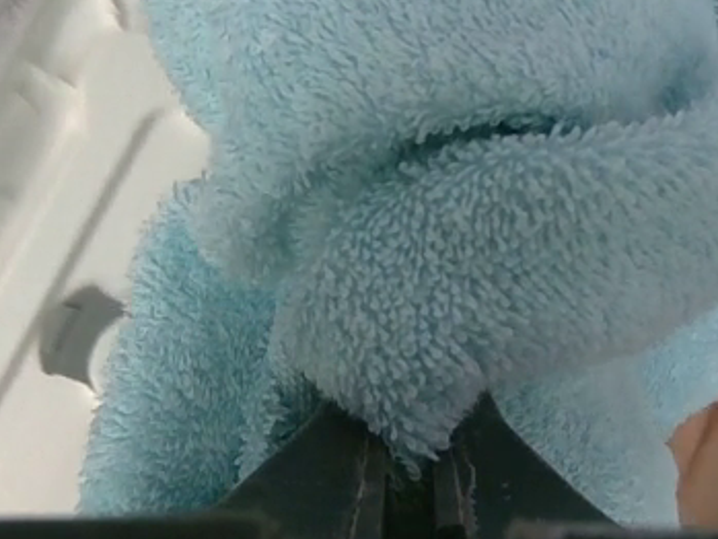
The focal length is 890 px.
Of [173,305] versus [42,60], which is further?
[42,60]

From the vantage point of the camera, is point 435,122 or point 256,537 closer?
point 256,537

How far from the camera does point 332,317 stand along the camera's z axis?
0.338 ft

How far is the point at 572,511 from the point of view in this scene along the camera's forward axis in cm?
7.9

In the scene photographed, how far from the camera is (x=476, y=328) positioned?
100 mm

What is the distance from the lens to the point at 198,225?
0.12m

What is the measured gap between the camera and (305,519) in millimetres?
77

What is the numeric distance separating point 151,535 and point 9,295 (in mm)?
239

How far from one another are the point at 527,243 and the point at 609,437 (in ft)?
0.11

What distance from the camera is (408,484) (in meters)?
0.09

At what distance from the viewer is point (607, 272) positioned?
0.10m

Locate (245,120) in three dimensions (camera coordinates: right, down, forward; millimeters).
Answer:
(-13, -18, 107)

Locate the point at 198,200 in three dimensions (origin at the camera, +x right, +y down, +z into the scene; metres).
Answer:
(-0.021, -0.009, 0.122)

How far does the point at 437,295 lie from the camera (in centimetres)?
10.1

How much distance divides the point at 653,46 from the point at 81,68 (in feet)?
0.59

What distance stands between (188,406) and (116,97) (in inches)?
5.89

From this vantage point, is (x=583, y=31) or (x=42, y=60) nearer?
(x=583, y=31)

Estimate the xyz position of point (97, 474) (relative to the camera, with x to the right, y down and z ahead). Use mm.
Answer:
(-38, 30, 133)

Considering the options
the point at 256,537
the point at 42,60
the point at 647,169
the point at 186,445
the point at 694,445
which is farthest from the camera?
the point at 694,445

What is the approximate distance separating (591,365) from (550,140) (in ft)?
0.09

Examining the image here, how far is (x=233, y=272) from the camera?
12.7 cm

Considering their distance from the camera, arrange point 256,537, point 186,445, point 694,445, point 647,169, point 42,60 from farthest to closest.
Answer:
point 694,445, point 42,60, point 186,445, point 647,169, point 256,537
